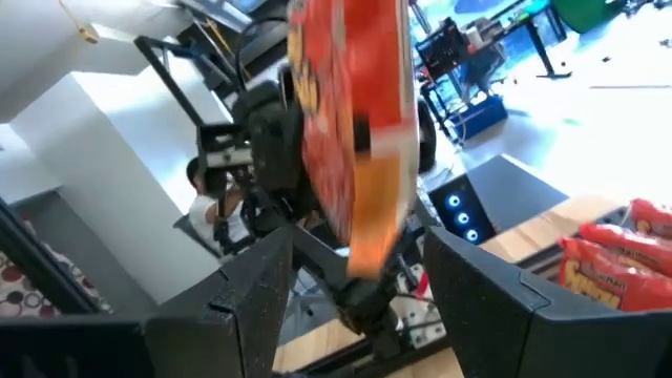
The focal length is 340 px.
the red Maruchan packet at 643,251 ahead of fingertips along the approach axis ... 172 mm.
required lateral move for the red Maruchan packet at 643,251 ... Right.
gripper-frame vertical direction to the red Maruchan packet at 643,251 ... Down.
